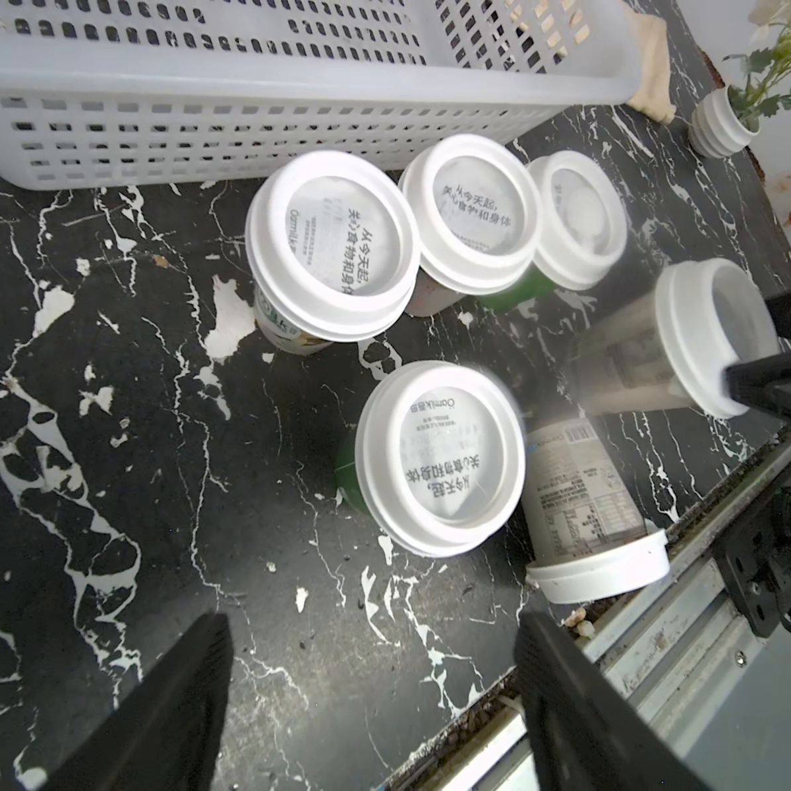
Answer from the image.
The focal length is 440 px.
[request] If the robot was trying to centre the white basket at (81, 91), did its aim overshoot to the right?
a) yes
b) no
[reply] a
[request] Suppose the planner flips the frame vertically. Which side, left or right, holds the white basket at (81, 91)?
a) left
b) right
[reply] a
